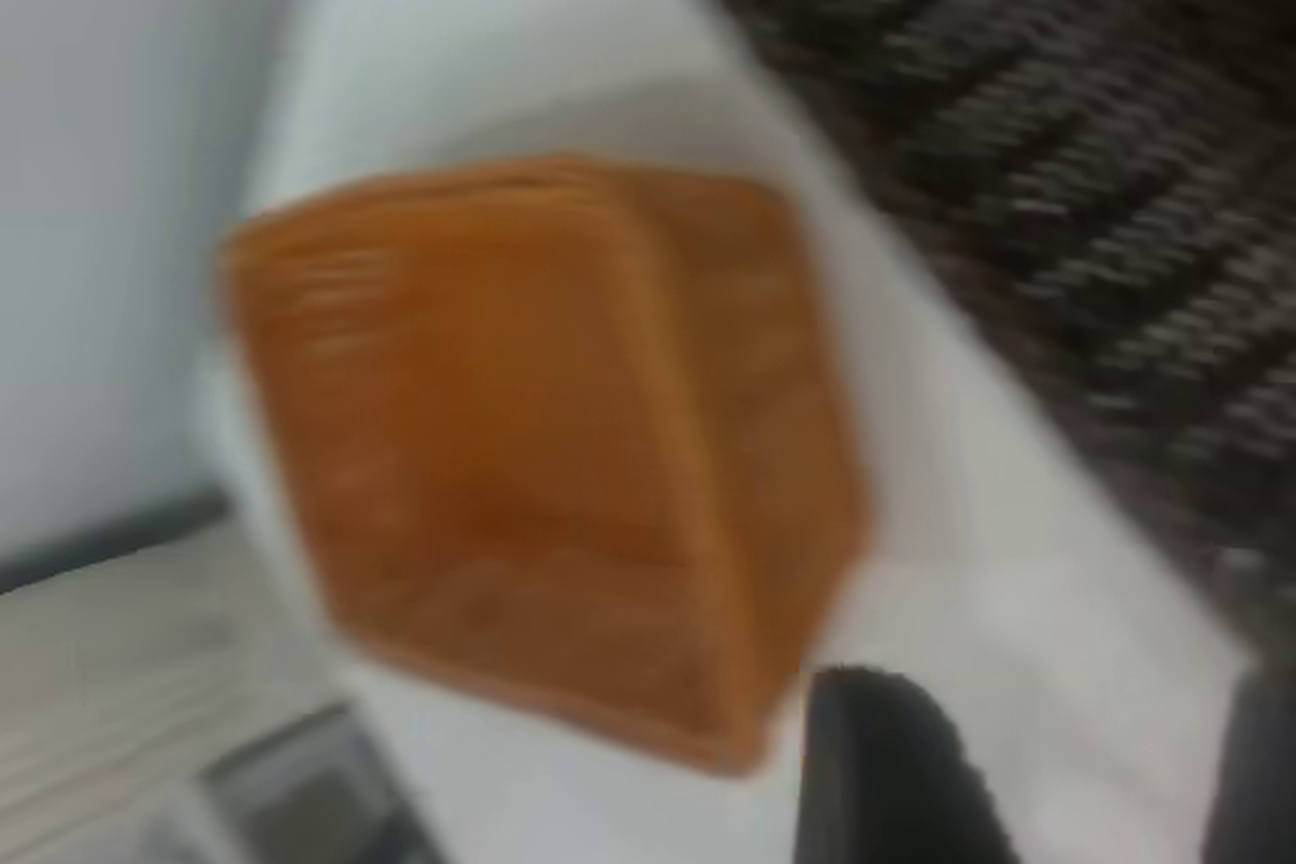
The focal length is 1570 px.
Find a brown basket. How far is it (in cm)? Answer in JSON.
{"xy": [547, 378], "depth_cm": 63.8}
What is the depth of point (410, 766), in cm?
93.3
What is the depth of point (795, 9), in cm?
34.3
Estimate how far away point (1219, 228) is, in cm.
32.0
